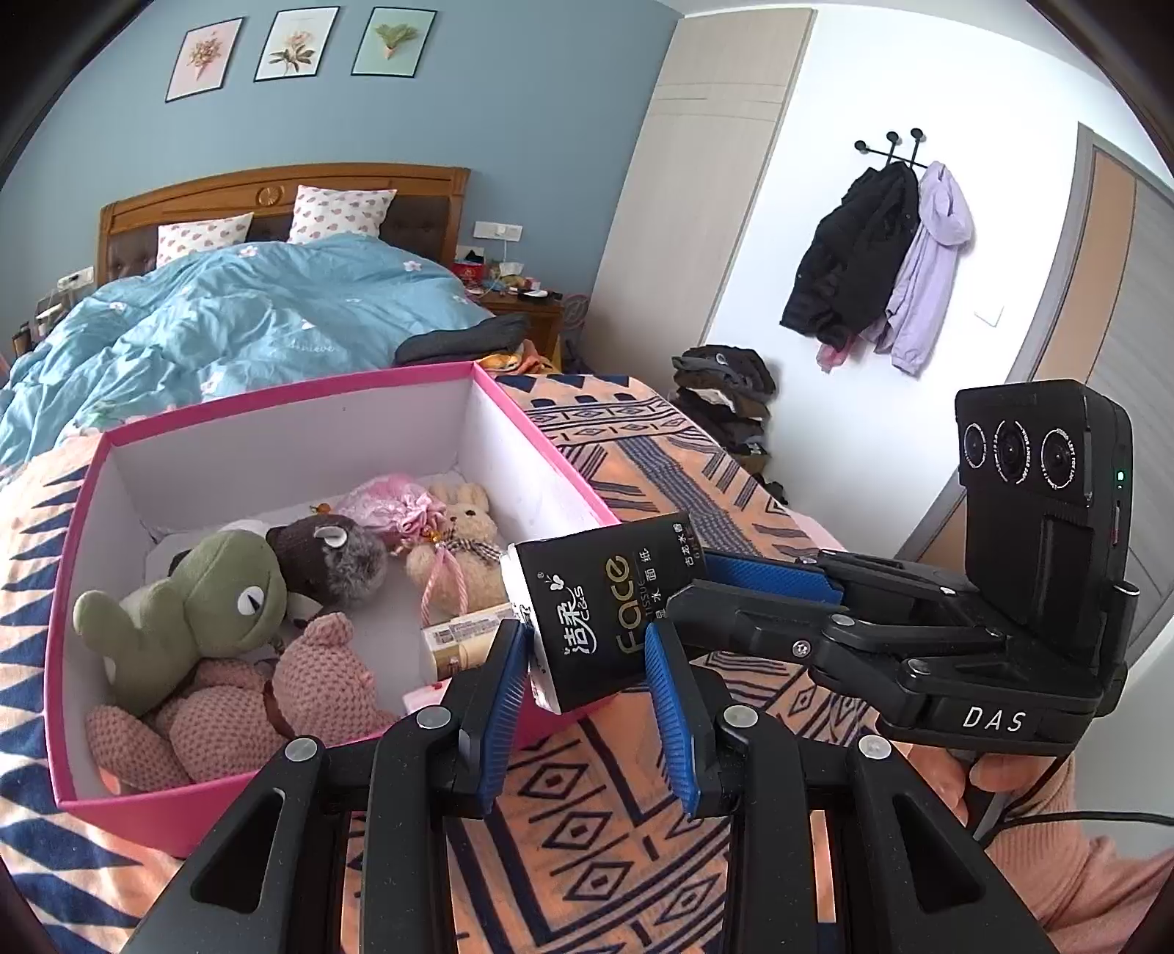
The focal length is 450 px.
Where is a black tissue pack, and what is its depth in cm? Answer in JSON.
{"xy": [602, 616], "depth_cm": 11.7}
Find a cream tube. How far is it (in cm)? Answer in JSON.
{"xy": [463, 641], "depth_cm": 20.8}
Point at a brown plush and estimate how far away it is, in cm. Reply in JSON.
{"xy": [332, 558], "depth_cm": 21.8}
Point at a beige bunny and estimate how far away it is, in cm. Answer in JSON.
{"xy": [455, 544], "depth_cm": 27.6}
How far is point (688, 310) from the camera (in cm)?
182.7
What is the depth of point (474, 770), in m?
0.068
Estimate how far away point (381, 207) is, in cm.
135.2
